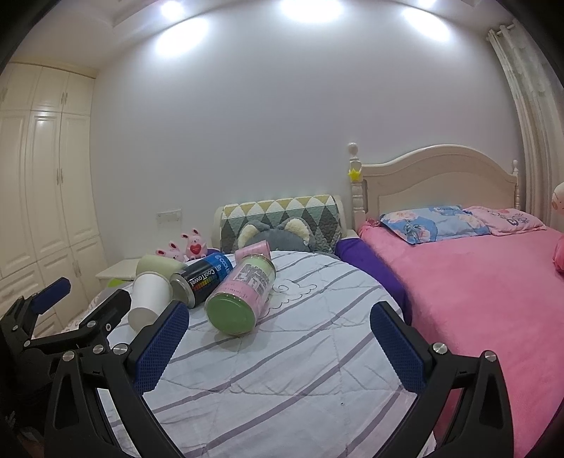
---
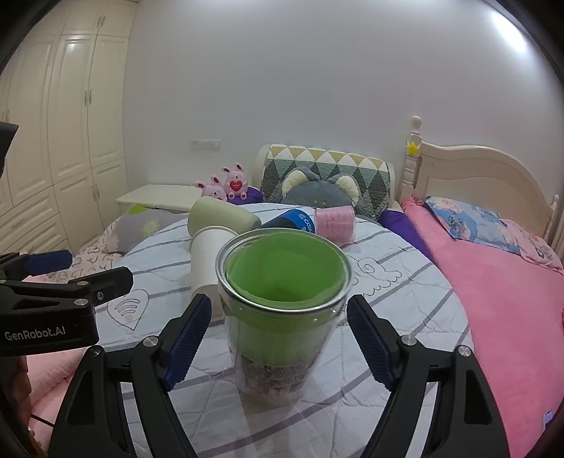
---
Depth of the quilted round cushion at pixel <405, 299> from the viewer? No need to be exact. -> 10 inches
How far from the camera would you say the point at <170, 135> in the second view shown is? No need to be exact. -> 53 inches
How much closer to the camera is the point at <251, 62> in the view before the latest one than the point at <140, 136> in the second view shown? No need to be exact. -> 13 inches
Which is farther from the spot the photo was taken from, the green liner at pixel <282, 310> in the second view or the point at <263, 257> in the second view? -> the point at <263, 257> in the second view
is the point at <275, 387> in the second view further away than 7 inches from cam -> no
